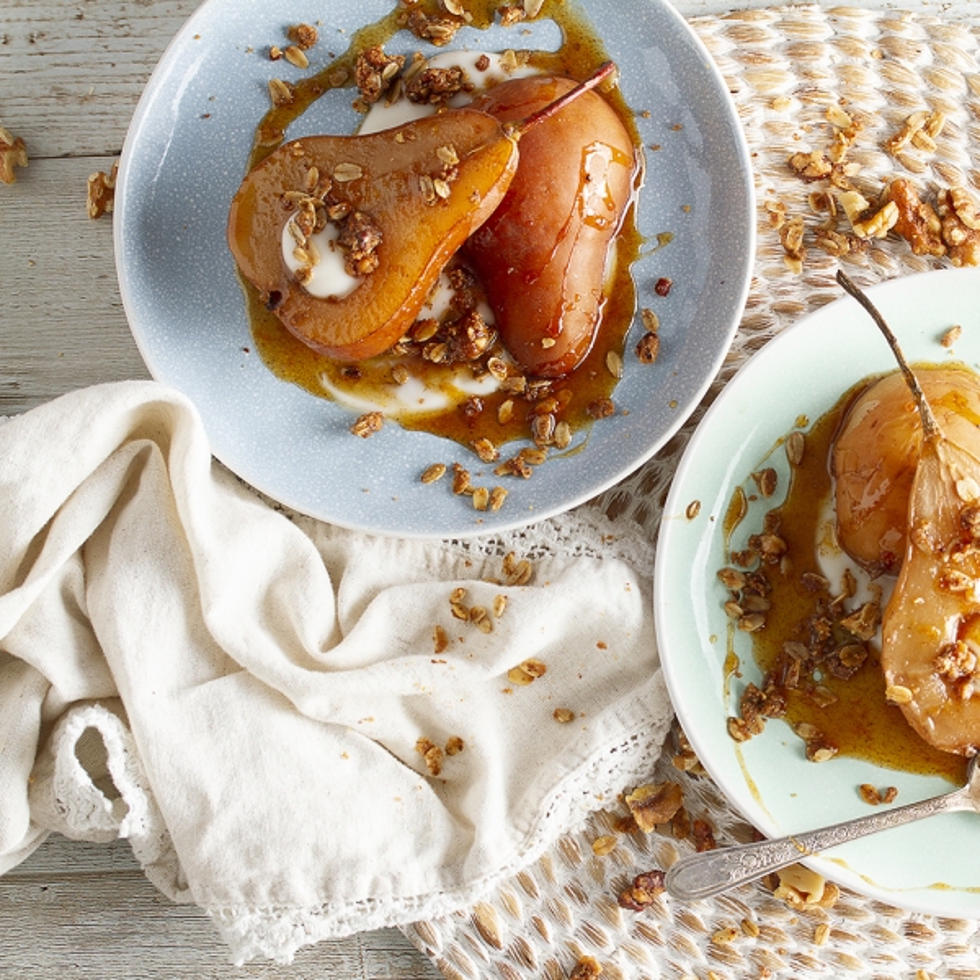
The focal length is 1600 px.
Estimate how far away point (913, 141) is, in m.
0.533
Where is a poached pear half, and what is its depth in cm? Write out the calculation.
Location: (389, 211)
Opposite edges: (262, 296), (507, 133)
Apparent span = sqrt((507 - 262)**2 + (296 - 133)**2) = 294 px
Physical span ~ 8.8 cm
Distance from the camera = focal length * physical span / apparent span = 1600 * 8.8 / 294 = 47.9 cm
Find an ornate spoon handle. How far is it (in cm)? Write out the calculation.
Location: (792, 850)
Opposite edges: (665, 886), (969, 797)
Apparent span = sqrt((969 - 665)**2 + (886 - 797)**2) = 317 px
Physical span ~ 10.0 cm
Distance from the camera = focal length * physical span / apparent span = 1600 * 10.0 / 317 = 50.5 cm
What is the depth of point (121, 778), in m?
0.507
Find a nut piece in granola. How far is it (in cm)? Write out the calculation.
Location: (915, 219)
Opposite edges: (894, 180), (936, 255)
Apparent span = sqrt((936 - 894)**2 + (255 - 180)**2) = 86 px
Physical span ~ 2.8 cm
Distance from the camera = focal length * physical span / apparent span = 1600 * 2.8 / 86 = 52.1 cm
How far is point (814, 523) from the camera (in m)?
0.523
